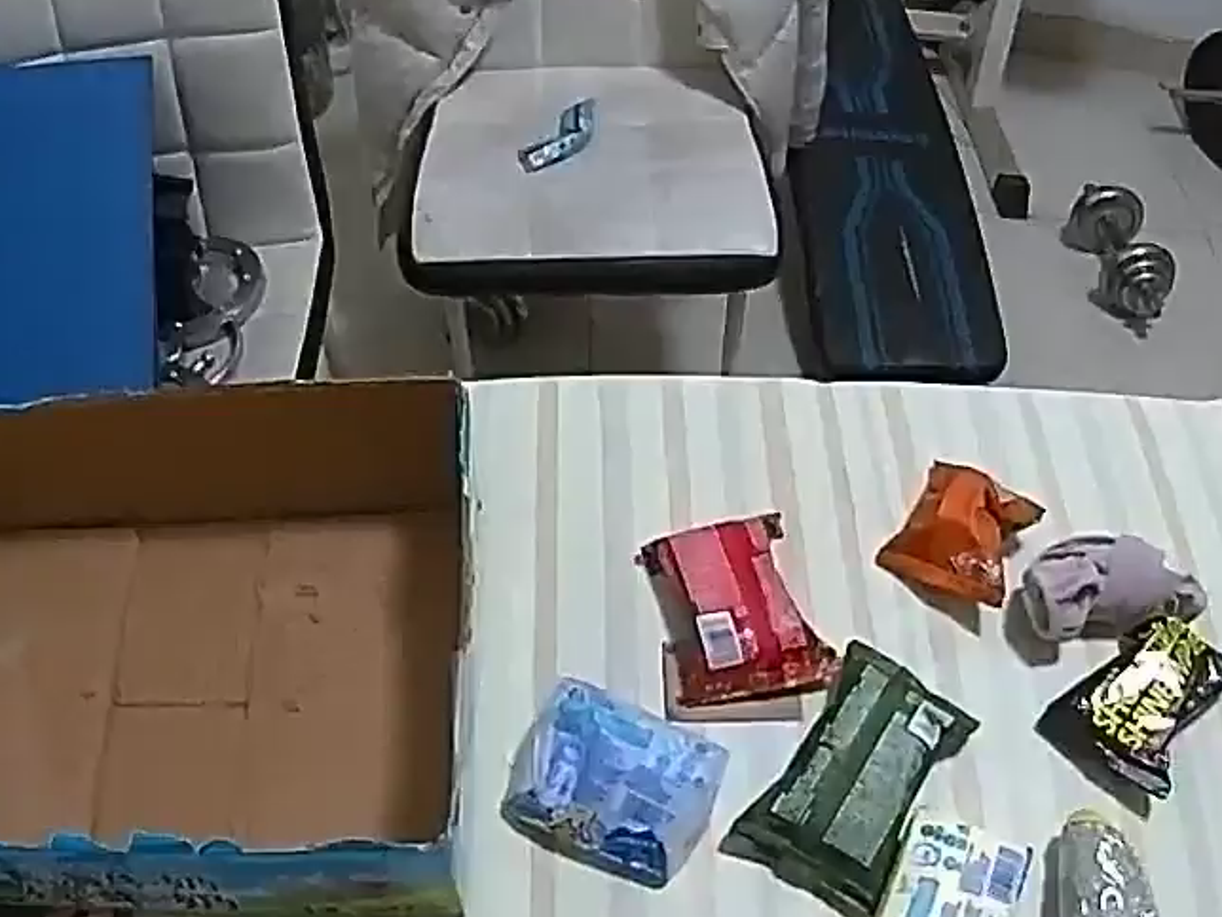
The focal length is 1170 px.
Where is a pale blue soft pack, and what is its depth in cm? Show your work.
Position in the image: (606, 783)
Endpoints: (520, 743), (707, 827)
Size in pixels = √((707 − 520)² + (827 − 743)²) = 205 px
True size ≈ 10.4 cm
Distance = focal length × true size ÷ size in pixels = 1170 × 10.4 ÷ 205 = 59.4 cm
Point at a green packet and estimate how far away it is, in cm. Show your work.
Position in the image: (828, 826)
Endpoints: (793, 883), (911, 675)
Size in pixels = √((911 − 793)² + (883 − 675)²) = 239 px
True size ≈ 12.6 cm
Distance = focal length × true size ÷ size in pixels = 1170 × 12.6 ÷ 239 = 61.7 cm
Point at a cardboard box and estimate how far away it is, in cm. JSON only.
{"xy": [143, 646], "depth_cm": 64.8}
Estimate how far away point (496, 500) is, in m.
0.709
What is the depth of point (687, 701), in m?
0.635
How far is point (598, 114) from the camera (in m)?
1.389
